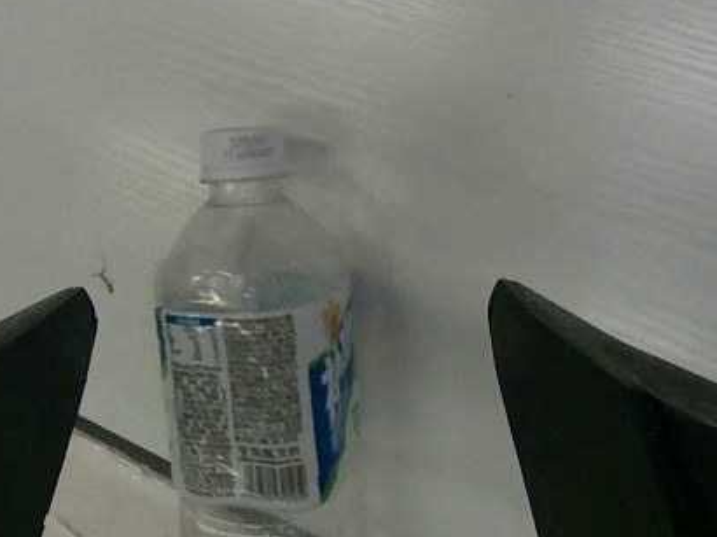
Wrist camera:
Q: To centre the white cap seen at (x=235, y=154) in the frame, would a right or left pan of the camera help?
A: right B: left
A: B
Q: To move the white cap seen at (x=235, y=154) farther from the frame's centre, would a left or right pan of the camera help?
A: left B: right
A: B
